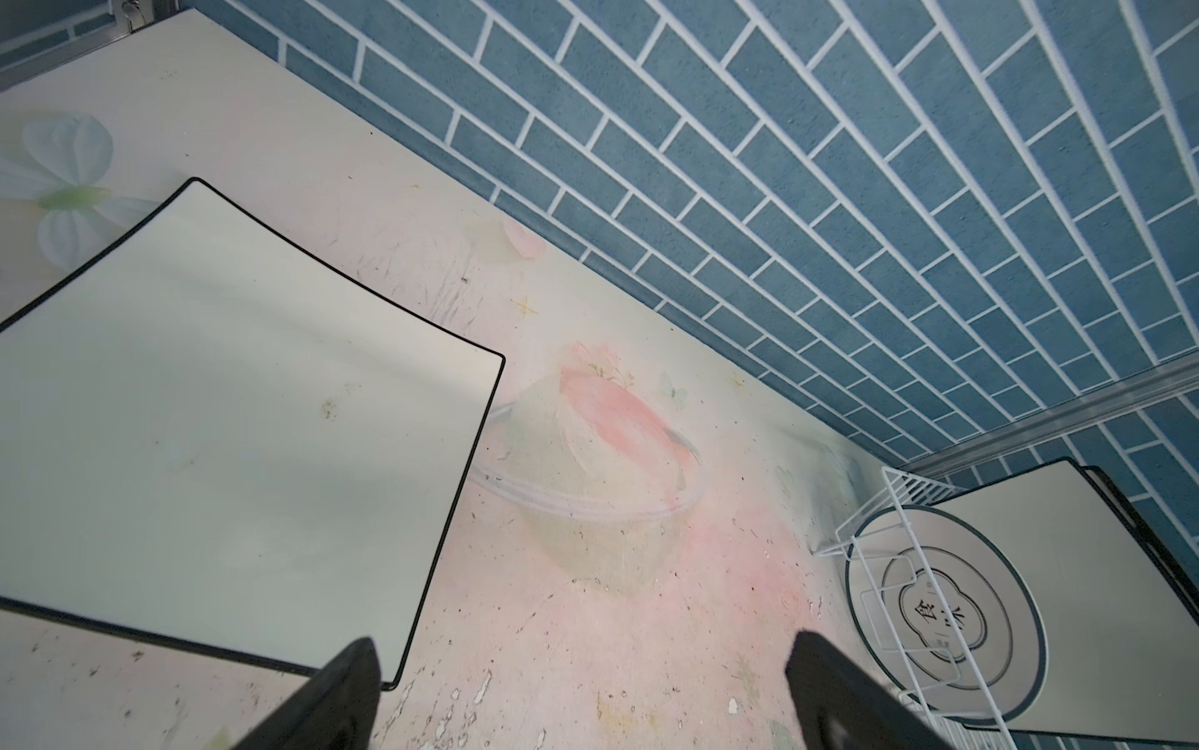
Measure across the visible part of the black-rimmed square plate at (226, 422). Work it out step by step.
Actual size ~ 22.8 cm
Edge pixels: (155, 638), (286, 240)
Apparent size = sqrt((286 - 155)**2 + (638 - 240)**2) = 419 px
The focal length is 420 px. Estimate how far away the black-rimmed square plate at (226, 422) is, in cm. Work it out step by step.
Distance = focal length * actual size / apparent size = 420 * 22.8 / 419 = 22.9 cm
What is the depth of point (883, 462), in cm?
80.6
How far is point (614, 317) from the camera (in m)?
0.489
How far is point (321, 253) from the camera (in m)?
0.315
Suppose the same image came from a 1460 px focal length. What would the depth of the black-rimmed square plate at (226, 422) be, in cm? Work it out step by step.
Distance = focal length * actual size / apparent size = 1460 * 22.8 / 419 = 79.4 cm
